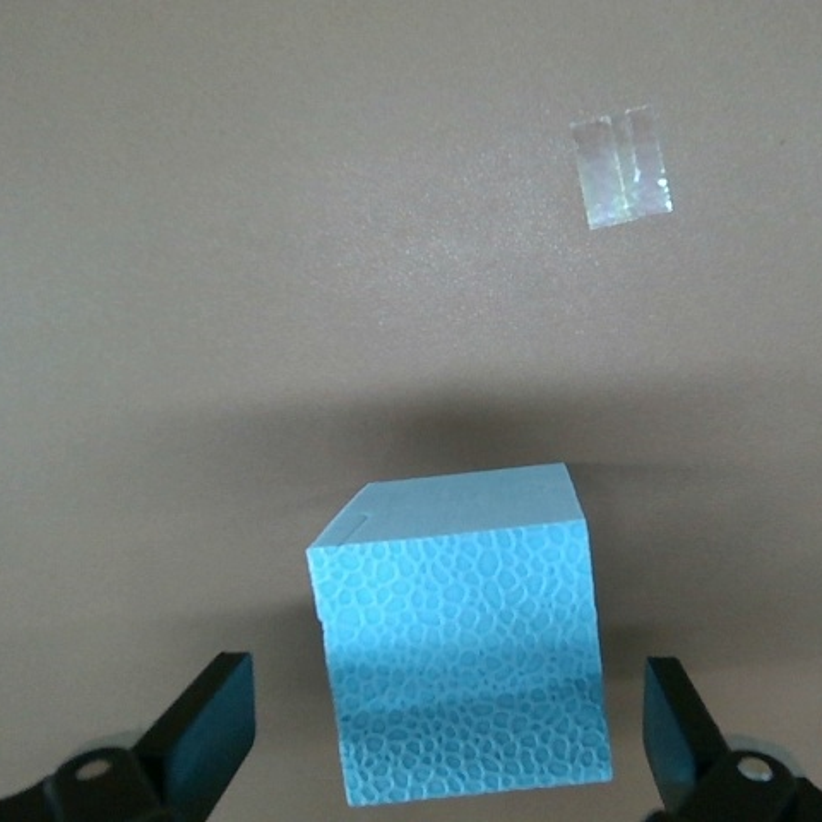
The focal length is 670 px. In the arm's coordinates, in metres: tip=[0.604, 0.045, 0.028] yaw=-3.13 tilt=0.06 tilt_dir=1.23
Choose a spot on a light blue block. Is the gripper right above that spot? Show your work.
Light blue block: pixel (456, 591)
Going straight down, the gripper lands at: (451, 669)
Error right in the image ≈ 0.003 m
Error up in the image ≈ 0.028 m
Image right, in the arm's axes = (cos(yaw), sin(yaw)) = (cos(-3.13), sin(-3.13)) = (-1.000, -0.012)
Image up, in the arm's axes = (-sin(yaw), cos(yaw)) = (0.012, -1.000)
Move = error right × image right + error up × image up = 0.003 × (-1.000, -0.012) + 0.028 × (0.012, -1.000) = (-0.003, -0.028) m
Target = tip + move = (0.604, 0.045) + (-0.003, -0.028) = (0.601, 0.017) m
Distance to move = √((-0.003)² + (-0.028)²) = 0.028 m
Lined up (within 0.02 m)? 0.028 ≥ 0.02, so no
